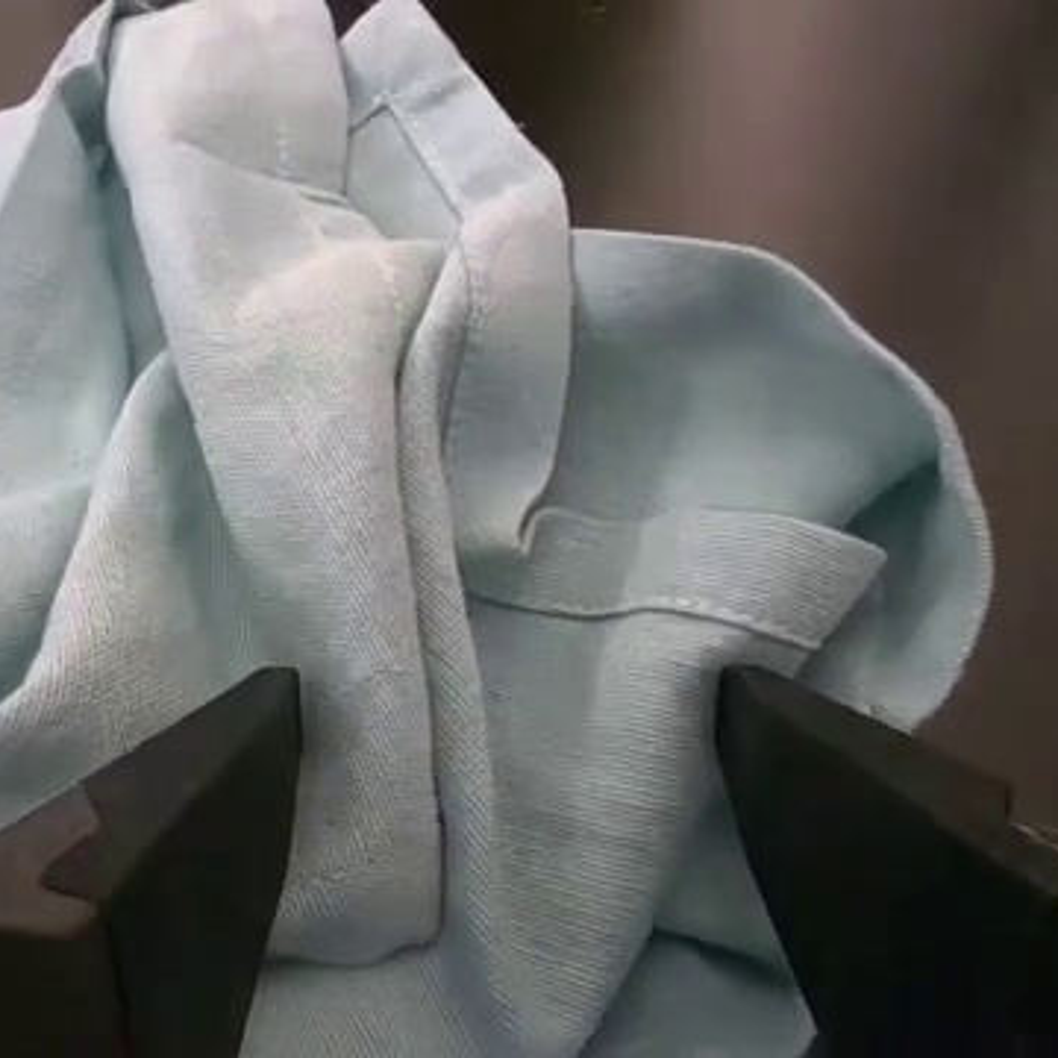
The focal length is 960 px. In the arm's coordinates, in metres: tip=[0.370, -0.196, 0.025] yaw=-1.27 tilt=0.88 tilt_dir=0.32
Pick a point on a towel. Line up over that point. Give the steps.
Towel: pixel (360, 501)
Going straight down, the gripper lands at: (508, 746)
Gap right in the picture ≈ -0.017 m
Gap up in the picture ≈ 0.022 m
Picture right, in the arm's axes = (cos(yaw), sin(yaw)) = (cos(-1.27), sin(-1.27)) = (0.296, -0.955)
Picture up, in the arm's axes = (-sin(yaw), cos(yaw)) = (0.955, 0.296)
Move = gap right × picture right + gap up × picture up = -0.017 × (0.296, -0.955) + 0.022 × (0.955, 0.296) = (0.016, 0.023) m
Target = tip + move = (0.370, -0.196) + (0.016, 0.023) = (0.386, -0.173) m
Distance to move = √(0.016² + 0.023²) = 0.028 m
Lined up already (within 0.02 m)? 0.028 ≥ 0.02, so no
